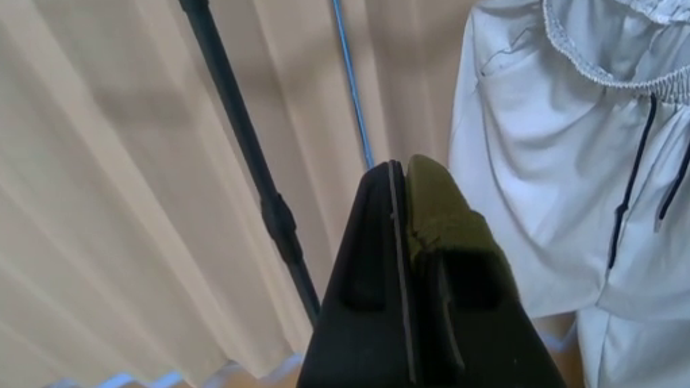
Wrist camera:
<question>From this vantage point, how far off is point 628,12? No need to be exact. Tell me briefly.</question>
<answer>The depth of point 628,12 is 39 centimetres.</answer>
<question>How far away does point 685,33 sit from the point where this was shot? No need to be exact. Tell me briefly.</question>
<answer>From the viewpoint of this photo, point 685,33 is 36 centimetres away.</answer>
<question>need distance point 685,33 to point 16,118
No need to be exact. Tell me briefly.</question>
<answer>The direct distance between point 685,33 and point 16,118 works out to 89 centimetres.</answer>
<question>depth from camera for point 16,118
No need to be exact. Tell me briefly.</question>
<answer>Seen from the camera, point 16,118 lies at a depth of 72 centimetres.</answer>
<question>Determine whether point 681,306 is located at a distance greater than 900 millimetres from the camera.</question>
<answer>No</answer>
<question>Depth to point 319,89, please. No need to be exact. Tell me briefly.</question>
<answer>Along the camera's viewing axis, point 319,89 is 68 centimetres out.</answer>
